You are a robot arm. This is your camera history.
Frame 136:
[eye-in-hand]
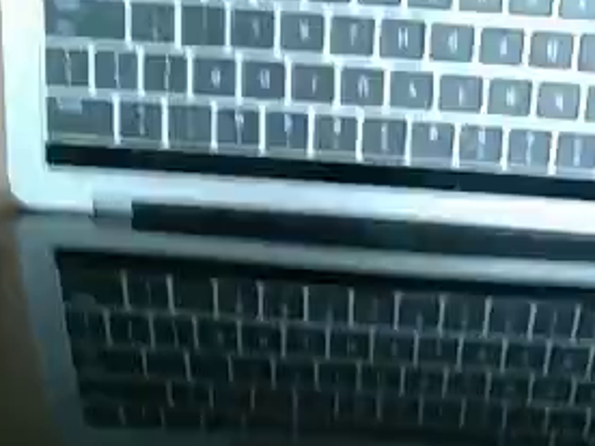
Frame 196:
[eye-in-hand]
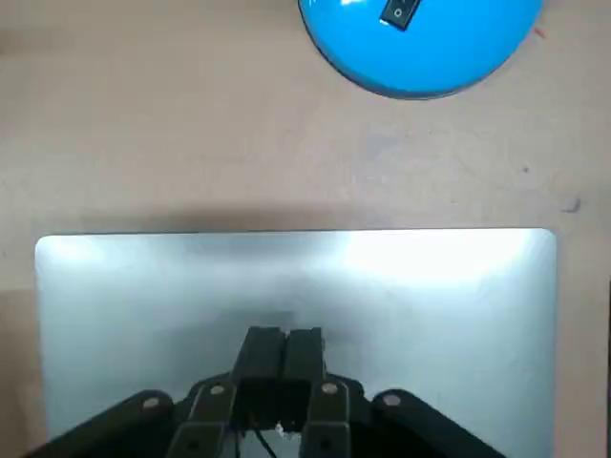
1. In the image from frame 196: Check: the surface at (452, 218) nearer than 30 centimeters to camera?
Yep
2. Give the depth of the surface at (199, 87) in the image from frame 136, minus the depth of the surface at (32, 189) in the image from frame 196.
11.4 centimeters
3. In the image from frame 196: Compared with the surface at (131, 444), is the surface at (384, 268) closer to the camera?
Nope
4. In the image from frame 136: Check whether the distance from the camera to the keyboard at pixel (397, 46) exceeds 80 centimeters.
Nope
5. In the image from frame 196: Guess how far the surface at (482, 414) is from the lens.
22.1 centimeters
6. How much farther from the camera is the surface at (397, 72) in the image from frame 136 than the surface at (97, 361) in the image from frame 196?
10.2 centimeters
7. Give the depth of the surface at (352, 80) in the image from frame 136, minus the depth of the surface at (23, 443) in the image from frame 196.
9.4 centimeters
